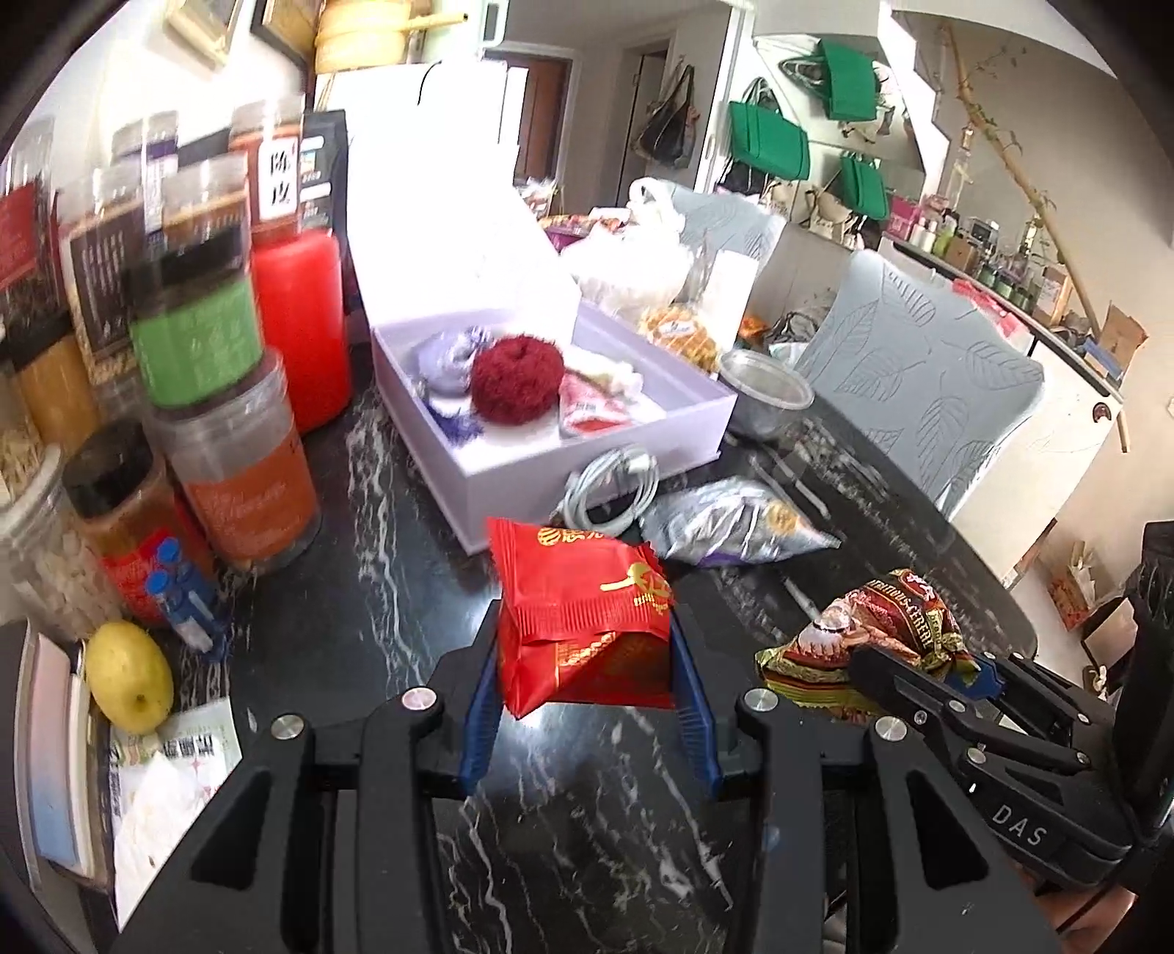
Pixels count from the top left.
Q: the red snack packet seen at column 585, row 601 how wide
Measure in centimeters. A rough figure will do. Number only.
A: 4
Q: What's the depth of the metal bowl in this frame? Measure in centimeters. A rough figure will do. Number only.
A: 41
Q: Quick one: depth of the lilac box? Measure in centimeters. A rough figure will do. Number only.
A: 25
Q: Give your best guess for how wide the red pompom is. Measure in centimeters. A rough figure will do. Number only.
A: 7
